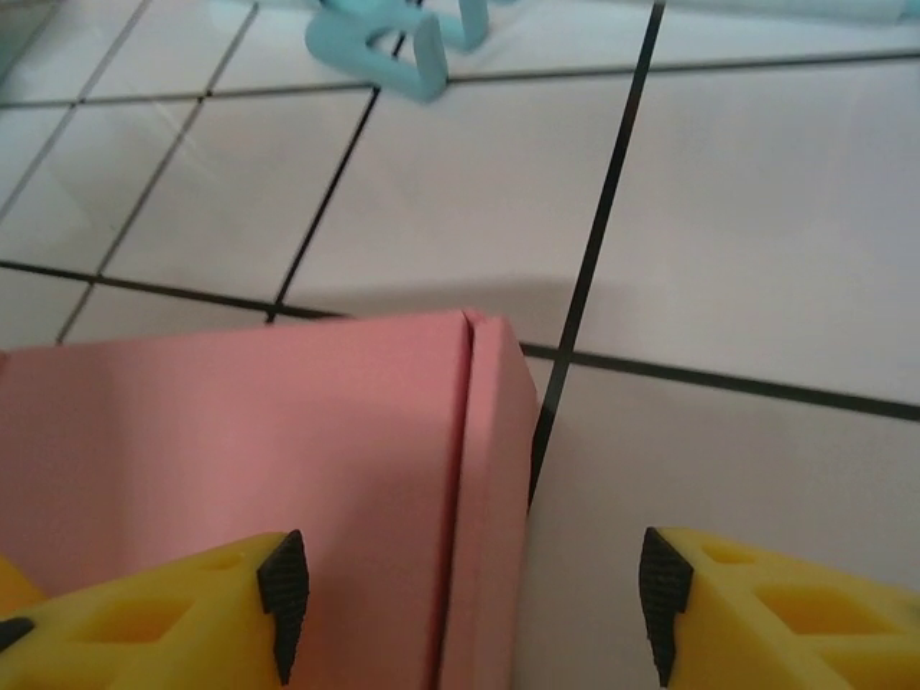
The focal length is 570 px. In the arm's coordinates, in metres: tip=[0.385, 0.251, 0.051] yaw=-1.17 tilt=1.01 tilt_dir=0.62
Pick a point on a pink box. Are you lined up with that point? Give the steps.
Pink box: at (375, 437)
Where the gripper would land if it went straight down: (478, 563)
Error right in the picture ≈ -0.018 m
Error up in the picture ≈ 0.023 m
Picture right, in the arm's axes = (cos(yaw), sin(yaw)) = (cos(-1.17), sin(-1.17)) = (0.390, -0.921)
Picture up, in the arm's axes = (-sin(yaw), cos(yaw)) = (0.921, 0.390)
Move = error right * picture right + error up * picture up = -0.018 * (0.390, -0.921) + 0.023 * (0.921, 0.390) = (0.014, 0.026) m
New position = tip + move = (0.385, 0.251) + (0.014, 0.026) = (0.399, 0.277) m
Distance to move = sqrt(0.014^2 + 0.026^2) = 0.030 m
Lined up (within 0.02 m)? 0.030 >= 0.02, so no
